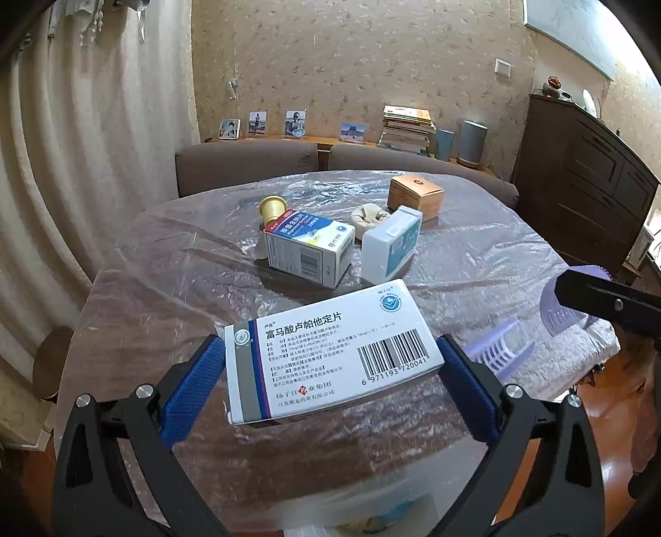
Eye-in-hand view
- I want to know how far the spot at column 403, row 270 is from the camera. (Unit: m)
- About 0.257 meters.
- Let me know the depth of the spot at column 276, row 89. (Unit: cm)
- About 118.9 centimeters.
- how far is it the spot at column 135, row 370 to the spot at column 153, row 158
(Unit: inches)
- About 57.1 inches.
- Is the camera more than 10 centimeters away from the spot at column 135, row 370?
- Yes.
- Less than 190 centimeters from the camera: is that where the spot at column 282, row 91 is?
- Yes.
